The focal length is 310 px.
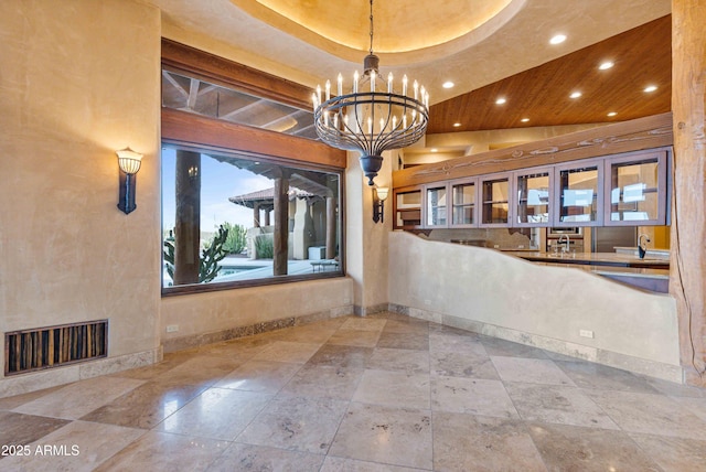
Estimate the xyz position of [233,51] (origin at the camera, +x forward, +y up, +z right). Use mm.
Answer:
(4309, 2540, -1646)

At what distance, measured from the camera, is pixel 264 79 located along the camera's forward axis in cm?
474

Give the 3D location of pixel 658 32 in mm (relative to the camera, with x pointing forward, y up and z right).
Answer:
(4238, 2752, 4125)

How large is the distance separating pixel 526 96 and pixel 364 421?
6.83m

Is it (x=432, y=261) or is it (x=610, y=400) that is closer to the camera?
(x=610, y=400)

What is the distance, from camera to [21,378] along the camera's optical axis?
2.89m

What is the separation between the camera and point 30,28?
9.62 ft

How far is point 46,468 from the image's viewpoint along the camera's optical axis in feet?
6.38

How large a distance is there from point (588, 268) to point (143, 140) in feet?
18.2

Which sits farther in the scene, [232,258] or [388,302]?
[388,302]

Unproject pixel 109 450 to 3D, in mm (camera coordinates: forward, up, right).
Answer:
(2107, -1443, -1636)

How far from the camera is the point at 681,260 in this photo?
9.86ft

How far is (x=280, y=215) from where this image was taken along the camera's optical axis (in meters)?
5.25

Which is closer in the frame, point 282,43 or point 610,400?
point 610,400

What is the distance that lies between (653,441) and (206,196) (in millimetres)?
5218

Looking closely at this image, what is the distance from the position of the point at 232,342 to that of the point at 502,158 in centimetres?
474

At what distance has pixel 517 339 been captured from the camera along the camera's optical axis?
4.22 m

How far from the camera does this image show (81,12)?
10.4ft

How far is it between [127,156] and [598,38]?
575 cm

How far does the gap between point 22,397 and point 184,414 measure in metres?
1.62

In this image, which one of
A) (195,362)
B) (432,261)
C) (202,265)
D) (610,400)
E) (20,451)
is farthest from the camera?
(432,261)

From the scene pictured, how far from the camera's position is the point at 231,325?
4.38 meters

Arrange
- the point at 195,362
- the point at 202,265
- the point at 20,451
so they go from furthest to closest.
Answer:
1. the point at 202,265
2. the point at 195,362
3. the point at 20,451
